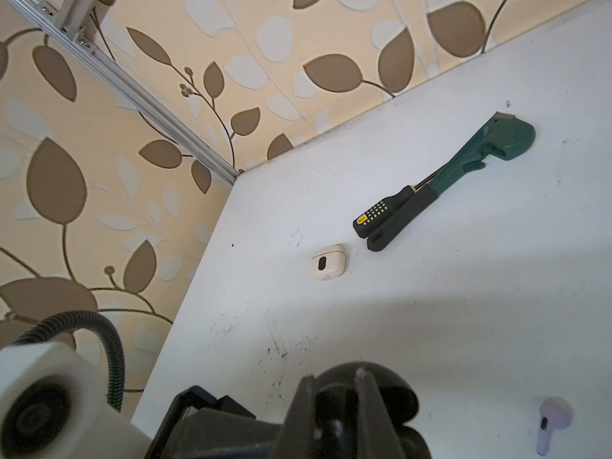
Planning a pinch grasp: is the closed cream case narrower than the 0.04 metres finger gap? no
Which of the closed cream case or the lilac earbud is the shorter distance from the camera? Of the two, the closed cream case and the lilac earbud, the one nearest the camera is the lilac earbud.
